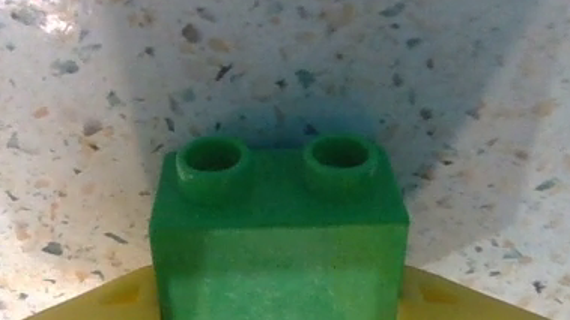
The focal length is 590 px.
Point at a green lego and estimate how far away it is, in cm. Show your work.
Location: (278, 242)
Edges: (157, 275), (402, 272)
Span in the image = sqrt((402 - 157)**2 + (275 - 272)**2) = 245 px
True span ~ 3.1 cm
Distance = focal length * true span / span in the image = 590 * 3.1 / 245 = 7.5 cm
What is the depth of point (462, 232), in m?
0.094
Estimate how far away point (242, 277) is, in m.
0.074
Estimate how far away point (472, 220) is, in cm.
9.3
